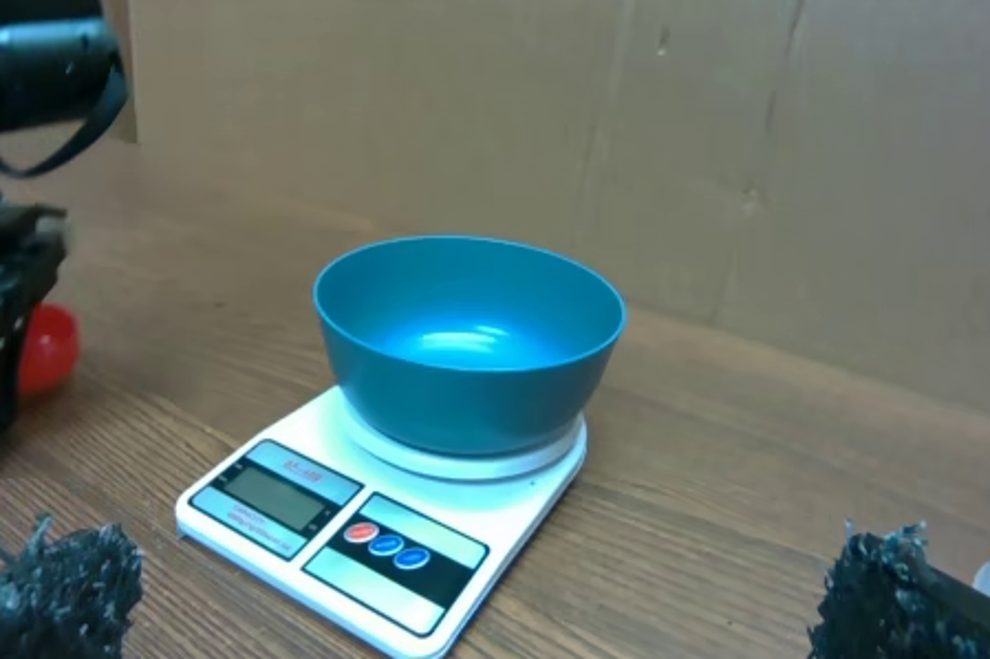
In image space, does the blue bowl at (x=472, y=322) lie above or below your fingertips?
Above.
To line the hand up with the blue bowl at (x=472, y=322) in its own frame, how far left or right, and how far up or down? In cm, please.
1.2 cm to the left and 13.1 cm down.
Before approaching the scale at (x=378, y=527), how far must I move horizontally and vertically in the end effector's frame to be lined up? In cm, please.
5.3 cm to the left and 16.3 cm down.
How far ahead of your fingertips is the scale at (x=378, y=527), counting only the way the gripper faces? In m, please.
0.192 m.
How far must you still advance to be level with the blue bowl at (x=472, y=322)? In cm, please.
34.8 cm.
